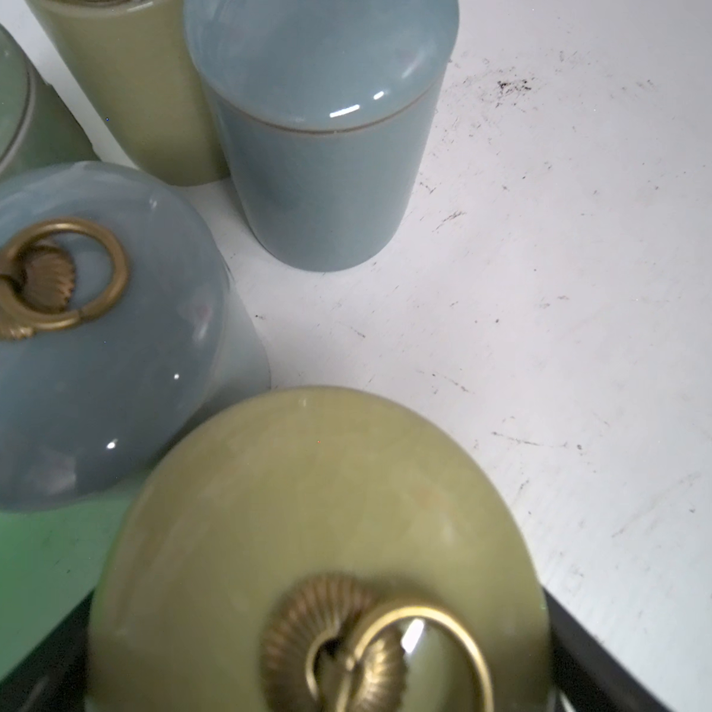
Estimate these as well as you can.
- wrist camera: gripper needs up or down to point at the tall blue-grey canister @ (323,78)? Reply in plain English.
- Up.
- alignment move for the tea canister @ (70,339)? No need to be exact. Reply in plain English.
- The move is 5 centimetres left and 5 centimetres up.
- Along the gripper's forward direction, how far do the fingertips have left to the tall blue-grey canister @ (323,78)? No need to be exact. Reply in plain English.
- Around 6 centimetres to go.
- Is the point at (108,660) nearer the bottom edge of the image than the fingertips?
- Yes.
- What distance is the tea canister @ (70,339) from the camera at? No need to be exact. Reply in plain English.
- I'd estimate 8 centimetres.
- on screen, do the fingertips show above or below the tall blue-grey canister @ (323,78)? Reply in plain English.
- The fingertips appear below the tall blue-grey canister @ (323,78) in the shot.
